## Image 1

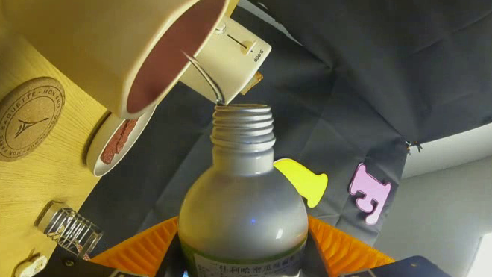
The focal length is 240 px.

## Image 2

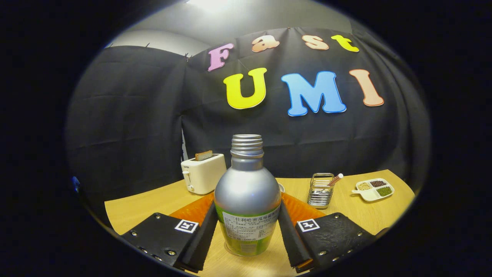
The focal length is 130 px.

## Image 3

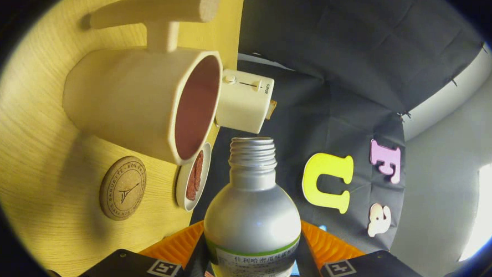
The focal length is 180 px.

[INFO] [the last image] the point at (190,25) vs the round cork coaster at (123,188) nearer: round cork coaster at (123,188)
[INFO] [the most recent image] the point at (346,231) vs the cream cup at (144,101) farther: point at (346,231)
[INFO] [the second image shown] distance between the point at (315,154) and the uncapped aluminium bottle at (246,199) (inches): 24
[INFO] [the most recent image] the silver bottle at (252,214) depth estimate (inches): 3
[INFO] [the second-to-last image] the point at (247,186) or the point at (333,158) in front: point at (247,186)
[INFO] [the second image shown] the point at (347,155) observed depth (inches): 20
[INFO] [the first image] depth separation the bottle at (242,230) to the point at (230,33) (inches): 14
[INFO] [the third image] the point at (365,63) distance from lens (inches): 33
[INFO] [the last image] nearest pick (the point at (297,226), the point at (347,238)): point at (297,226)
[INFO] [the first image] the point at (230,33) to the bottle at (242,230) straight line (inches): 17
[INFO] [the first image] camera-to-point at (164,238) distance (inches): 4
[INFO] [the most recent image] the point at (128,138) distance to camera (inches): 3
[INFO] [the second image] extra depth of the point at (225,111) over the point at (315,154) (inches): 9
